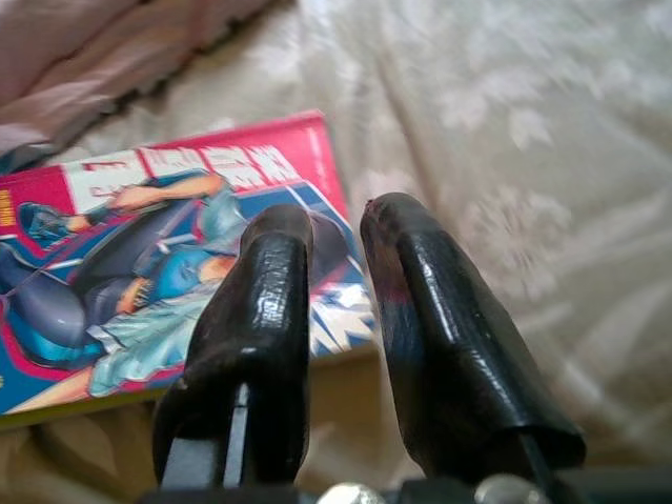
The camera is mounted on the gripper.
Question: i need the depth for the book at pixel (157, 220)
Report lengths in cm. Reply in plain English.
Answer: Around 21.4 cm.

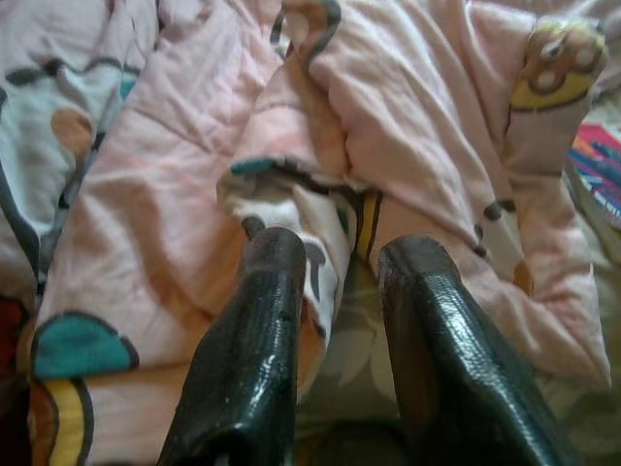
Question: i need the depth for the blanket at pixel (320, 184)
Report lengths in cm. Reply in plain English.
Answer: Around 23.9 cm.

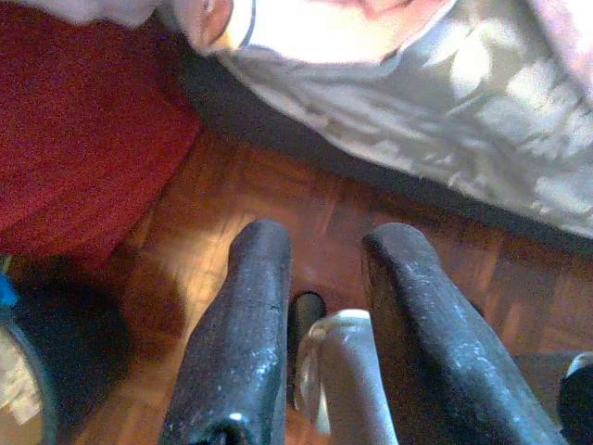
Question: i need the depth for the floor at pixel (307, 233)
Report lengths in cm. Reply in plain English.
Answer: Around 67.1 cm.

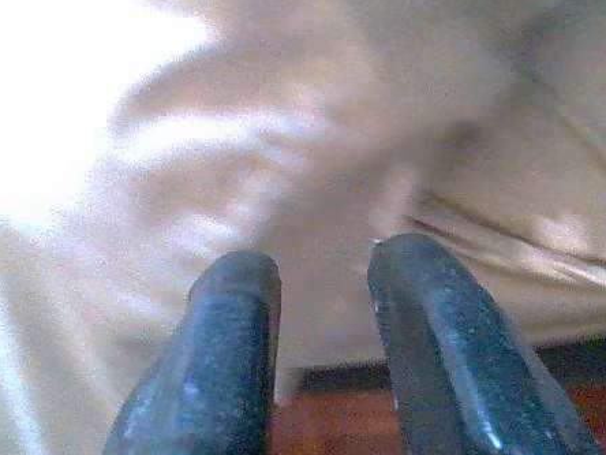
Question: i need the depth for the folded blanket at pixel (339, 85)
Report lengths in cm. Reply in plain English.
Answer: Around 14.8 cm.

